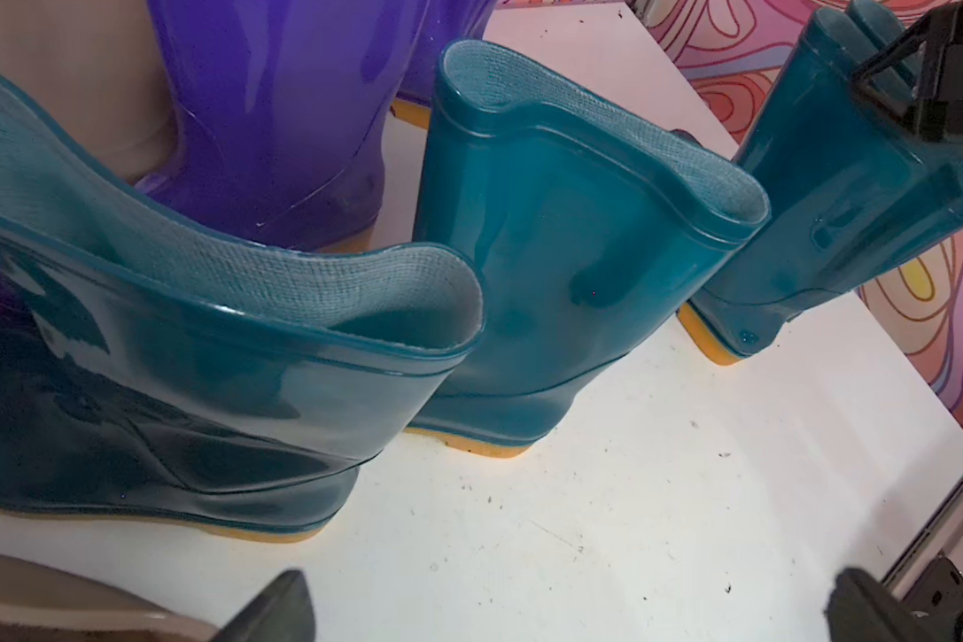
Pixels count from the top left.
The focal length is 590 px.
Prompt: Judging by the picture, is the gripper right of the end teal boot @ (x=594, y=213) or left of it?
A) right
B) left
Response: B

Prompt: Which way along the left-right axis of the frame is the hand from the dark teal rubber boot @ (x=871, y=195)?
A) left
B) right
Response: A

